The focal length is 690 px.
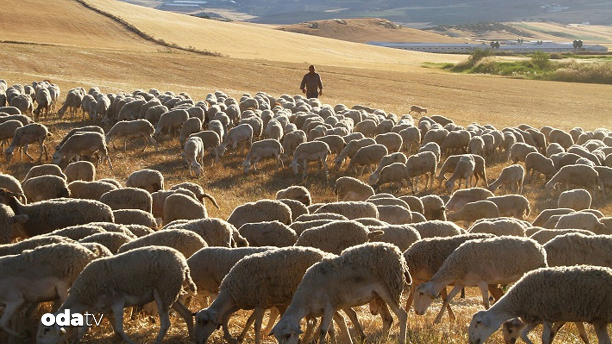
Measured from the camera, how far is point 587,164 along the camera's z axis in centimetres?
1877

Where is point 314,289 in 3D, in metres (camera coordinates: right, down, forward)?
(0.09, 1.24, 7.28)

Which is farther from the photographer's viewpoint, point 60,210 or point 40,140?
point 40,140

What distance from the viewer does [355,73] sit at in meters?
50.8

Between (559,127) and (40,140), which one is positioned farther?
(559,127)

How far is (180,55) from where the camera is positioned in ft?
175

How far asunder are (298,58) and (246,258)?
2370 inches

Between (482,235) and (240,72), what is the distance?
3816 centimetres

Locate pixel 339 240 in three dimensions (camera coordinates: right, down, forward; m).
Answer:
(0.46, 0.96, 9.62)

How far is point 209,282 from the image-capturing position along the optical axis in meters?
8.51

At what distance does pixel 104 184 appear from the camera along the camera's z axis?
13.2 metres

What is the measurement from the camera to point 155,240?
8.70 metres

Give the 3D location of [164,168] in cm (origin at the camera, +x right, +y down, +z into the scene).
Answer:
(-386, -8, 1878)

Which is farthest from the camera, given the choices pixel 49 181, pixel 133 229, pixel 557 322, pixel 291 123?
pixel 291 123

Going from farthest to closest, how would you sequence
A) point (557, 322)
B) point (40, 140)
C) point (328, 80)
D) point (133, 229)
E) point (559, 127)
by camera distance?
point (328, 80) → point (559, 127) → point (40, 140) → point (133, 229) → point (557, 322)

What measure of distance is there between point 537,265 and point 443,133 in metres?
14.0

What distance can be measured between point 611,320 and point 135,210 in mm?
7316

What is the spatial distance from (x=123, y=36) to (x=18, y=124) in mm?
46430

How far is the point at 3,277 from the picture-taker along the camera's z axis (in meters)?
7.45

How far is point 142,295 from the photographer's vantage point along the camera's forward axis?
7391 mm

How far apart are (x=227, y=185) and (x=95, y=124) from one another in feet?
28.5

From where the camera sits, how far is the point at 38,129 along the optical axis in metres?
18.4

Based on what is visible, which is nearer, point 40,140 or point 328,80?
point 40,140
